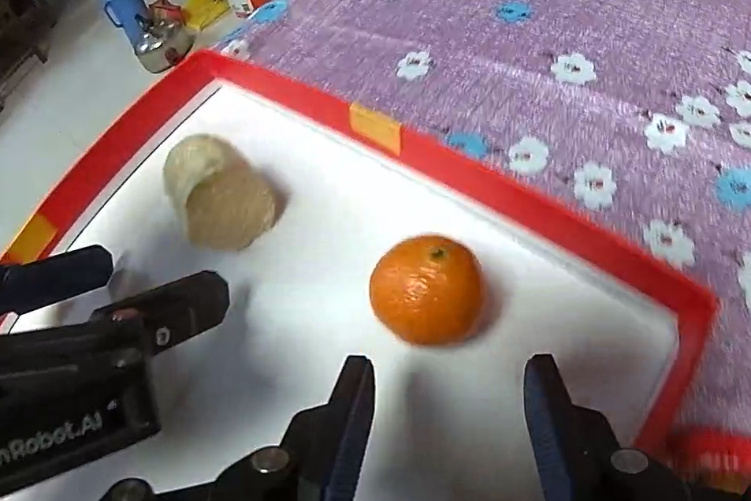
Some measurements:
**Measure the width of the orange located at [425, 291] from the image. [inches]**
1.3 in

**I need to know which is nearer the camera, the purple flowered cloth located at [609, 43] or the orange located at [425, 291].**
the orange

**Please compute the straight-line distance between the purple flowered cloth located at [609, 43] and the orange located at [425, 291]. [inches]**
6.9 in

